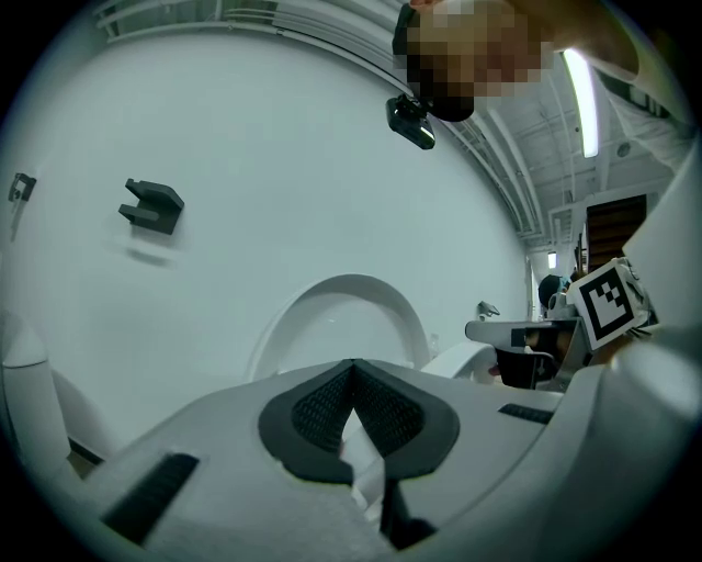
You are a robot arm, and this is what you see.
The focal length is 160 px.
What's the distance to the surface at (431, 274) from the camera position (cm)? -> 73.6 cm
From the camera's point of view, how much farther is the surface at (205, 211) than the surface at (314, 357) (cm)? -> 11.1 cm
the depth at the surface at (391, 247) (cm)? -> 62.6 cm
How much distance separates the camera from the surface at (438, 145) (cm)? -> 98.7 cm
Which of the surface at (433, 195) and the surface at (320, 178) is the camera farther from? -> The surface at (433, 195)
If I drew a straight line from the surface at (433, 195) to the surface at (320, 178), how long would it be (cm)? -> 66.5 cm
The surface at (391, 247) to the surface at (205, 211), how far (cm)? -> 61.5 cm
